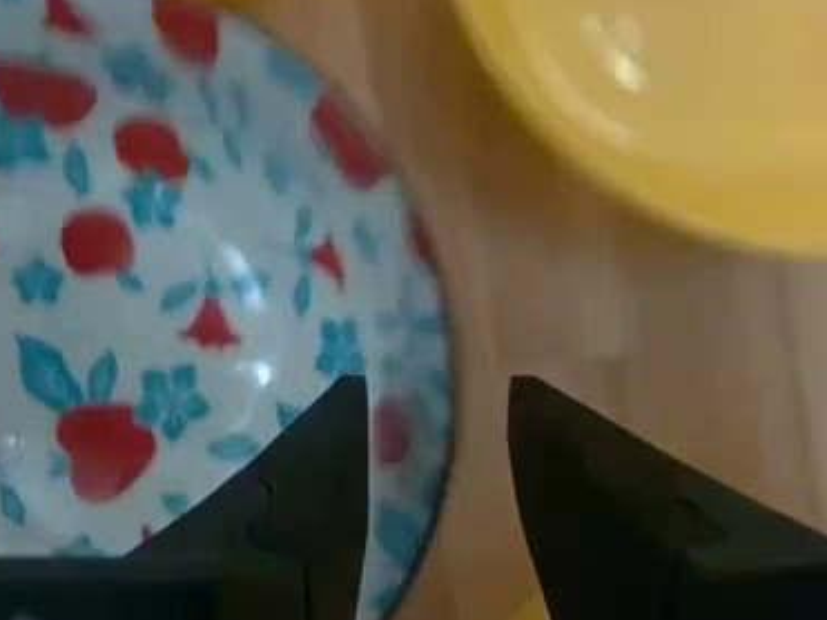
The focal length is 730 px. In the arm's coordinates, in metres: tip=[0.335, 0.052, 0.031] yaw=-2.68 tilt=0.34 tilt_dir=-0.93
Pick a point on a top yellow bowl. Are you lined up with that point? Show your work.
Top yellow bowl: at (774, 39)
Spot straight below the gripper: (439, 400)
Offset right in the picture ≈ 0.068 m
Offset up in the picture ≈ 0.065 m
Picture right, in the arm's axes = (cos(yaw), sin(yaw)) = (cos(-2.68), sin(-2.68)) = (-0.895, -0.445)
Picture up, in the arm's axes = (-sin(yaw), cos(yaw)) = (0.445, -0.895)
Move = offset right × picture right + offset up × picture up = 0.068 × (-0.895, -0.445) + 0.065 × (0.445, -0.895) = (-0.032, -0.088) m
New position = tip + move = (0.335, 0.052) + (-0.032, -0.088) = (0.303, -0.036) m
Distance to move = √((-0.032)² + (-0.088)²) = 0.094 m
Lined up (within 0.02 m)? 0.094 ≥ 0.02, so no
